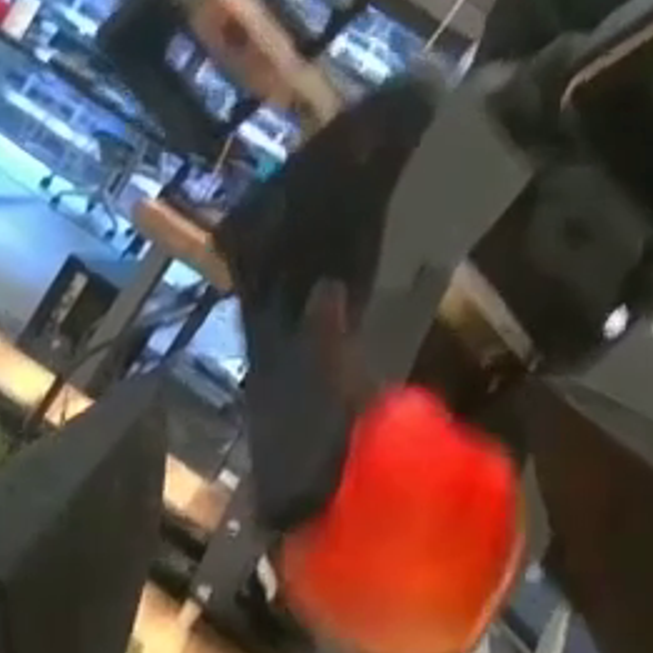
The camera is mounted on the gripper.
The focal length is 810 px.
The red-orange toy fruit @ x=399, y=566 is at a depth of 9 cm.
The real width of the red-orange toy fruit @ x=399, y=566 is roughly 2 cm.
